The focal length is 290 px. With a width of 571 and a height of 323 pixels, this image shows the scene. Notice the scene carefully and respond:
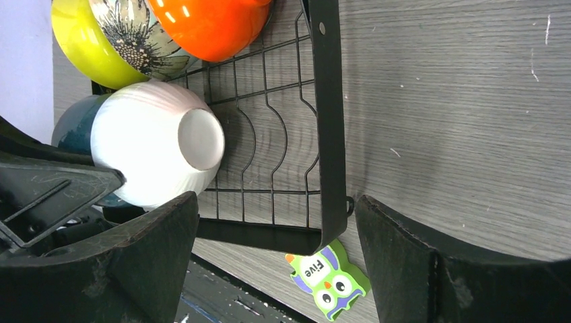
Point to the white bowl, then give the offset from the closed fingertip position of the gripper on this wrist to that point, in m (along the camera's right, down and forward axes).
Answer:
(155,149), offset (-0.094, -0.030, 0.072)

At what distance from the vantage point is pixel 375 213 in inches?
4.69

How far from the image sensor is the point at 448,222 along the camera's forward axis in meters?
0.21

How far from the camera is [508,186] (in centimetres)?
19.0

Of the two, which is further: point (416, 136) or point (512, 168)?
point (416, 136)

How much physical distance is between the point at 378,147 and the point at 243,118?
140 mm

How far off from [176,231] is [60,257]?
52 millimetres

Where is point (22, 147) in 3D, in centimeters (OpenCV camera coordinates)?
(-20.1, -1.4, 22.3)

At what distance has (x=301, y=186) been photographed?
0.27 metres

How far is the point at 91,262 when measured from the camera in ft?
0.22

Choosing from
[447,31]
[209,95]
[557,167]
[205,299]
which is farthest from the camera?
[205,299]

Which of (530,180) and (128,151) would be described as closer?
(530,180)

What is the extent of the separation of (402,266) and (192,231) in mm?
94

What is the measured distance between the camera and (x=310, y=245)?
0.726ft

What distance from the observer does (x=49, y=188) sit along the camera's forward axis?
213 mm

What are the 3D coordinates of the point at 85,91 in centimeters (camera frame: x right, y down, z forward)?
(-33.7, -12.7, 49.4)

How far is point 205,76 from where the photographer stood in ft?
1.03

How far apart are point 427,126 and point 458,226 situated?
7.5cm
